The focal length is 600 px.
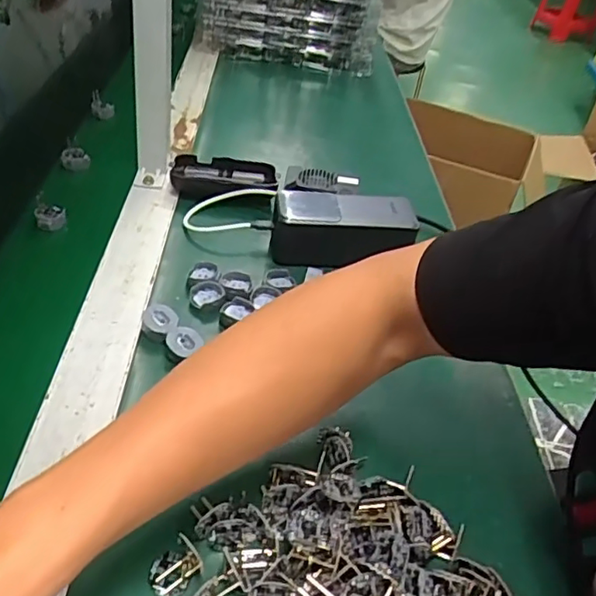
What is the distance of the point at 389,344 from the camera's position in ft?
1.138

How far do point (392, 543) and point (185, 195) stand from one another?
0.406 m

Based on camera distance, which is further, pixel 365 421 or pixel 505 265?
pixel 365 421

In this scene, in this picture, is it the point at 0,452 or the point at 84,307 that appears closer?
the point at 84,307

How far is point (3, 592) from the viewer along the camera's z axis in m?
0.241

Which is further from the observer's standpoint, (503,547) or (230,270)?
(230,270)

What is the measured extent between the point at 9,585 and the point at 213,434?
0.338ft

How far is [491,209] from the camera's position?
1556 millimetres

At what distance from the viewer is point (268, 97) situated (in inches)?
36.21

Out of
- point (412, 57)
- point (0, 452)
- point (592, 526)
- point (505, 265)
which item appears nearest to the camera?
point (505, 265)

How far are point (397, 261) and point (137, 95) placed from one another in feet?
1.182

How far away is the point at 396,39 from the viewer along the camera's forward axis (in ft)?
6.145

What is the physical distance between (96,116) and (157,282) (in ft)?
1.146

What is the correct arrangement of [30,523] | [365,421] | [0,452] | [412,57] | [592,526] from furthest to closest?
1. [412,57]
2. [0,452]
3. [365,421]
4. [592,526]
5. [30,523]

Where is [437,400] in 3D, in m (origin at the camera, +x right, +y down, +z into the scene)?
(0.106, 0.078, 0.455)

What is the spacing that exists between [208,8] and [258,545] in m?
0.820

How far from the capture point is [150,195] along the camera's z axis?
60.8 cm

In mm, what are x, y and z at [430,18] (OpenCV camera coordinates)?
(425, -898, 1915)

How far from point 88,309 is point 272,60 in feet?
2.133

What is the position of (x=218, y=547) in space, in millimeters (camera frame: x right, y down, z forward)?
(-45, 142, 340)

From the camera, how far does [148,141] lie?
0.615 metres

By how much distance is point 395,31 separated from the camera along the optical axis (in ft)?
6.035

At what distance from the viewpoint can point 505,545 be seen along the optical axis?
36.0cm
